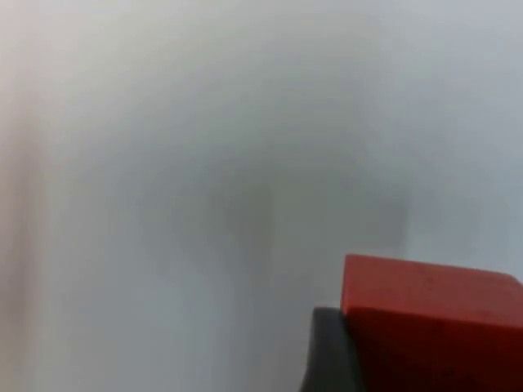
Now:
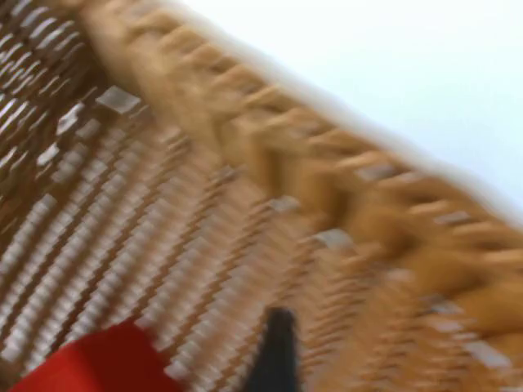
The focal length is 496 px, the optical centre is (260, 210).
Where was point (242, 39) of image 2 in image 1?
out of view
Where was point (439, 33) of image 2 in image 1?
out of view
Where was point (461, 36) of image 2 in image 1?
out of view
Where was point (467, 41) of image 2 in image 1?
out of view
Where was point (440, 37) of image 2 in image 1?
out of view
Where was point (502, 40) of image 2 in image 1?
out of view
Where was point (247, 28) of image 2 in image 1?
out of view
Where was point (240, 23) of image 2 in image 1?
out of view
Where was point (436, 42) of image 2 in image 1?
out of view
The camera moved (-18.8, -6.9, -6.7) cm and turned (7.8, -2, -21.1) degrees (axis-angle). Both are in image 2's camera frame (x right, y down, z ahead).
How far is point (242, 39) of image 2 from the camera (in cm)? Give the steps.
In image 1: out of view, so can't triangulate
Estimated depth ≈ 37.2 cm
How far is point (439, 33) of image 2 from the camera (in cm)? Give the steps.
In image 1: out of view, so can't triangulate
Estimated depth ≈ 34.7 cm
